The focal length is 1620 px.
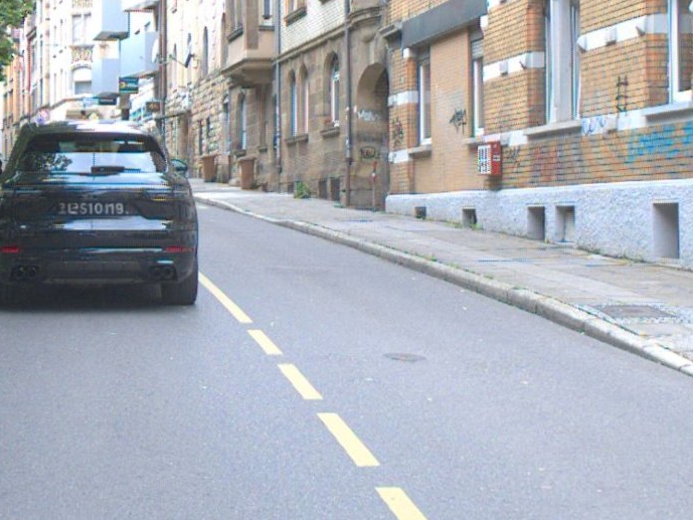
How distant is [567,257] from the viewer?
20760 mm

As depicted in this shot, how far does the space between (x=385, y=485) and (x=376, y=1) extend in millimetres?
27106

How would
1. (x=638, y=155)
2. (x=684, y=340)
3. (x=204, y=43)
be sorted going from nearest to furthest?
1. (x=684, y=340)
2. (x=638, y=155)
3. (x=204, y=43)

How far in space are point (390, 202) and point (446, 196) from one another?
13.6 ft

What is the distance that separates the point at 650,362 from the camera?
41.3 feet

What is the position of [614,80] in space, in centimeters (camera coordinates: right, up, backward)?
(342, 220, -2121)

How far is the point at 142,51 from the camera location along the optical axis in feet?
229

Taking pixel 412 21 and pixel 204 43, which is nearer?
pixel 412 21

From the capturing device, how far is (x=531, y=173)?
24.6m

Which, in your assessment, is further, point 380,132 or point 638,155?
point 380,132

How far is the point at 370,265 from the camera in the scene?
69.0 feet

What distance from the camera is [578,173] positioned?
889 inches

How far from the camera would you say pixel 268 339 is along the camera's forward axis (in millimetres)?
12752

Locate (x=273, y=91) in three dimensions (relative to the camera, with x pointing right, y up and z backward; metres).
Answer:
(-2.08, 4.56, -46.04)

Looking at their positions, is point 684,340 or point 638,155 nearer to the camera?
point 684,340

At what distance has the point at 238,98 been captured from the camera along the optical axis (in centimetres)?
5184

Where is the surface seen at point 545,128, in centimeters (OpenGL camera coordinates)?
(283, 181, -2362)

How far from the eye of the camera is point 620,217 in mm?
21040

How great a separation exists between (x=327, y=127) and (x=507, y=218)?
14.0 metres

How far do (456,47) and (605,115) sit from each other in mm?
7807

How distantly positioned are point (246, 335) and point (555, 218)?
11050mm

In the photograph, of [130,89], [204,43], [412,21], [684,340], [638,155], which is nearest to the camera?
[684,340]

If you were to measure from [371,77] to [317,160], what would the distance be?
16.7 feet
